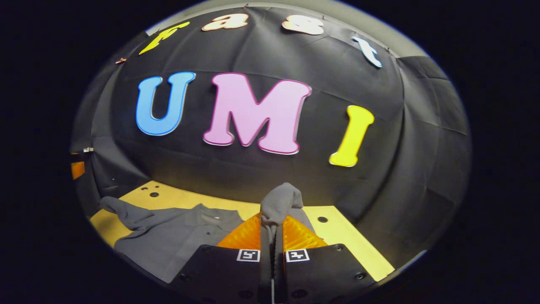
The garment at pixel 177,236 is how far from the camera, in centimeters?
29.2 cm
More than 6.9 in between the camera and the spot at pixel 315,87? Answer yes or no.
yes
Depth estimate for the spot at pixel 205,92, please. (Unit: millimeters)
401 mm
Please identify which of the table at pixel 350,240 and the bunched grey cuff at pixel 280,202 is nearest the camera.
the bunched grey cuff
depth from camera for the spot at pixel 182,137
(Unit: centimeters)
45.3 cm
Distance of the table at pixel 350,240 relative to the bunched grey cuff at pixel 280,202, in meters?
0.487 m
